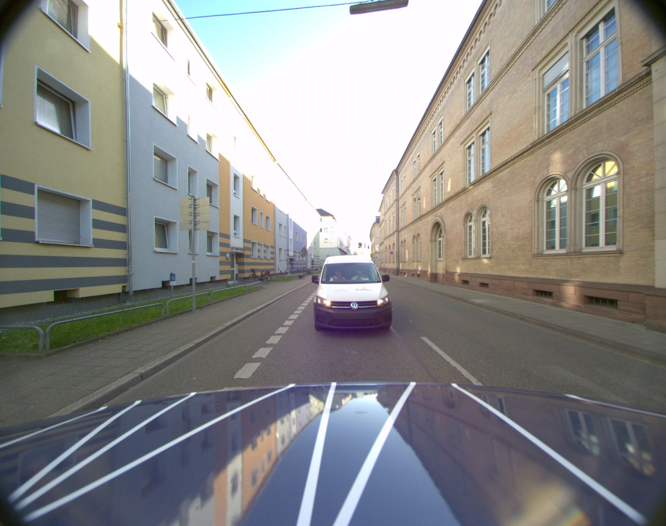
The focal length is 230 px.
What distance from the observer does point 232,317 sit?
7105 millimetres

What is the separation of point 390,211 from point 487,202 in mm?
24705

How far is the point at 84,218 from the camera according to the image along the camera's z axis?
6573mm

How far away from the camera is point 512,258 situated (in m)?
9.93

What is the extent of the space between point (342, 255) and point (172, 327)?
70.3 m

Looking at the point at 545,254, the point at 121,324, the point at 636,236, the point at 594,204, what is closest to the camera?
the point at 121,324

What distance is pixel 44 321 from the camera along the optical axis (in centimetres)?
569

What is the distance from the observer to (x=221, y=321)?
6.61 m

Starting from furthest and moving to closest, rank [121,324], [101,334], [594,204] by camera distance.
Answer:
[594,204], [121,324], [101,334]

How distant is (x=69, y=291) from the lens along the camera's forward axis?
20.2 ft

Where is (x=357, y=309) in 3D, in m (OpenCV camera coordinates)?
(0.48, 0.89, 4.83)

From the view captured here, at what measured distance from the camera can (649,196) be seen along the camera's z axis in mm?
5420

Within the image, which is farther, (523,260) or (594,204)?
(523,260)

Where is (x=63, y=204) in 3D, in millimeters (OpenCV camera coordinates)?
(-7252, -1633, 6268)

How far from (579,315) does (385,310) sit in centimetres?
641

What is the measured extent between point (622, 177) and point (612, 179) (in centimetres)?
54

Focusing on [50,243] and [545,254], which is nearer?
[50,243]

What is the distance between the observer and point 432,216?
19122 millimetres

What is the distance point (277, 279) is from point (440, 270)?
13.6 metres

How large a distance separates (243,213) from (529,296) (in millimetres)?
16771

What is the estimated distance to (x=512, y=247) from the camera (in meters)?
9.93

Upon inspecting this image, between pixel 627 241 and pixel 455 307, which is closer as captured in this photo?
pixel 627 241

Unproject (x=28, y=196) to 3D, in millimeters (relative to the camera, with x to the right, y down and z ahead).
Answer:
(-6932, -1570, 5296)
